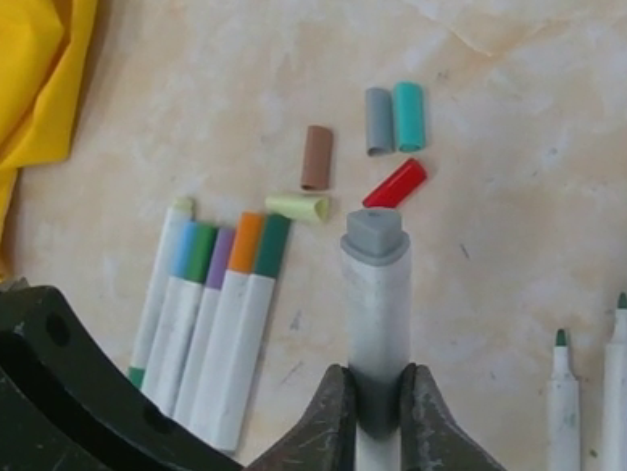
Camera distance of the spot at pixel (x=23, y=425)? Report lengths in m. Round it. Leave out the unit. 0.14
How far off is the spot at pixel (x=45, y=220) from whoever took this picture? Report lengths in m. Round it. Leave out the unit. 0.45
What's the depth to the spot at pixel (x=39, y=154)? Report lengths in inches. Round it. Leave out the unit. 17
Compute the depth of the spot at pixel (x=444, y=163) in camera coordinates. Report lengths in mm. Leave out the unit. 311
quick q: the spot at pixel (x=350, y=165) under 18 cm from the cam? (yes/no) no
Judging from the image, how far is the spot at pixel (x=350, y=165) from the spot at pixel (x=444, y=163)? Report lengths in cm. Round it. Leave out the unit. 5
